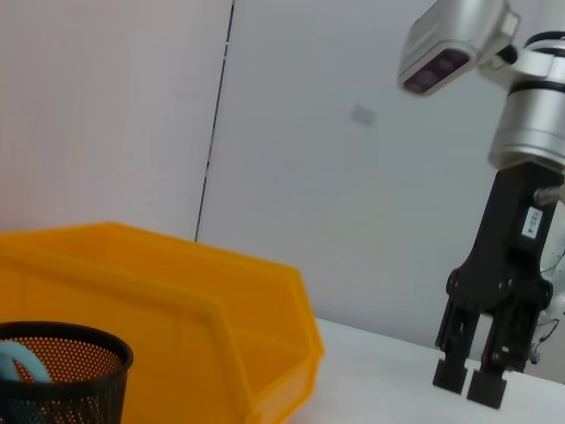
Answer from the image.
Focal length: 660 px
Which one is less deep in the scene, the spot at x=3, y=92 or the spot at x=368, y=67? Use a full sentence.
Between the spot at x=3, y=92 and the spot at x=368, y=67, the one closer to the camera is the spot at x=3, y=92.
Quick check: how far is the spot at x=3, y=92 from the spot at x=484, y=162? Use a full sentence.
The segment joining the spot at x=3, y=92 and the spot at x=484, y=162 has a length of 52.4 cm.
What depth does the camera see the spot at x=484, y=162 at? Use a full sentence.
The camera is separated from the spot at x=484, y=162 by 78.7 cm.
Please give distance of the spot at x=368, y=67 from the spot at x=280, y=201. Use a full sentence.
The 3D distance between the spot at x=368, y=67 and the spot at x=280, y=201 comes to 20.4 cm.
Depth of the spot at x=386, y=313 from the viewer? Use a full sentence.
Measured from the camera, the spot at x=386, y=313 is 83.6 cm away.
